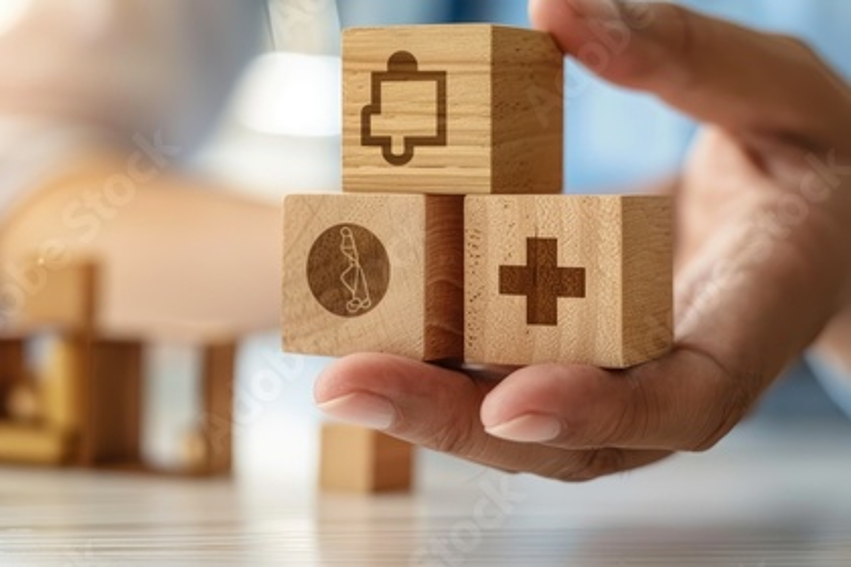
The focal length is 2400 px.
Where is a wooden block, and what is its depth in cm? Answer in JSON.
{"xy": [452, 110], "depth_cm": 49.1}
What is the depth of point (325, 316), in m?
0.49
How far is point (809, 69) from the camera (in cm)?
55.5
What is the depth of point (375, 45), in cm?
49.7
